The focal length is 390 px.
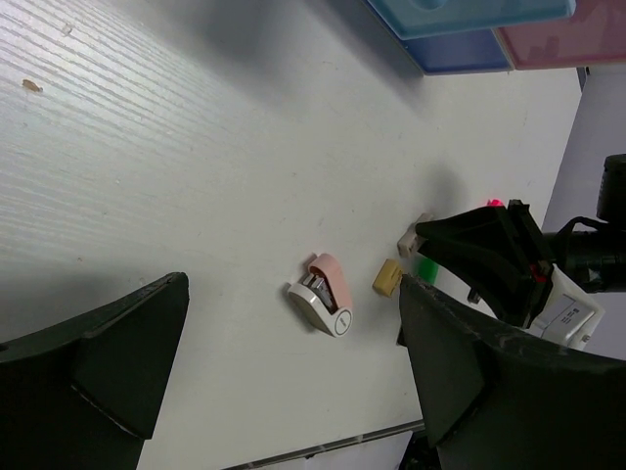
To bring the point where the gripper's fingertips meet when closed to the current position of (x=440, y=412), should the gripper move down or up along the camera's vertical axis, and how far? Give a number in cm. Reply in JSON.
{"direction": "down", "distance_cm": 3.1}

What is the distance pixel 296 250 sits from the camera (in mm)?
293

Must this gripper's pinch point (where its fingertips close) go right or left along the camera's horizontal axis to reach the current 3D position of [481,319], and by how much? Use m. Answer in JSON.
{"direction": "right", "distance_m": 0.050}

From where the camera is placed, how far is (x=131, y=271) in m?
0.21

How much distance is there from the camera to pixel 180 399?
0.810 feet

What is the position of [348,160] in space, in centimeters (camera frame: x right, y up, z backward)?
(3.5, 6.4, -31.3)

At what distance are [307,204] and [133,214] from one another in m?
0.13

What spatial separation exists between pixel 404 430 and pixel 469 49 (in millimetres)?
455

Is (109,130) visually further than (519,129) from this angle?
No

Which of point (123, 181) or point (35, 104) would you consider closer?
point (35, 104)

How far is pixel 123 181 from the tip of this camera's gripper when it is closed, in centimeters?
10.8

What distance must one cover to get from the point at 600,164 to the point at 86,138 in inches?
36.65

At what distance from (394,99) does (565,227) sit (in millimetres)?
194

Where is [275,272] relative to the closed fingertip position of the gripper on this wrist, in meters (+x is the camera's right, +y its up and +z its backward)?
(-0.017, -0.008, -0.133)

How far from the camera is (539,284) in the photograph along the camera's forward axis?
0.31 m

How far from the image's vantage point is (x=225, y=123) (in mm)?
228

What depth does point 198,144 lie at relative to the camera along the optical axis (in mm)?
219

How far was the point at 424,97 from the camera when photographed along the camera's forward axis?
37.1 centimetres

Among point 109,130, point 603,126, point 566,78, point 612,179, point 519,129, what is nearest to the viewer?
point 109,130

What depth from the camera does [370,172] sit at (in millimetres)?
336

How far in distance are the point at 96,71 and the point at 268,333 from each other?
200mm

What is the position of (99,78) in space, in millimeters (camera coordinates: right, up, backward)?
(-96, 74, -177)

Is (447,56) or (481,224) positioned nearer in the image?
(447,56)

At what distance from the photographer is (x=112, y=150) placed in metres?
0.19

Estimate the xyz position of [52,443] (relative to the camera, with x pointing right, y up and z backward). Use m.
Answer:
(-0.050, -0.040, -0.074)

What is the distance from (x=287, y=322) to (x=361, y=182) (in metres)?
0.13

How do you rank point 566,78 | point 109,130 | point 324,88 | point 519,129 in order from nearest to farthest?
point 109,130, point 324,88, point 519,129, point 566,78
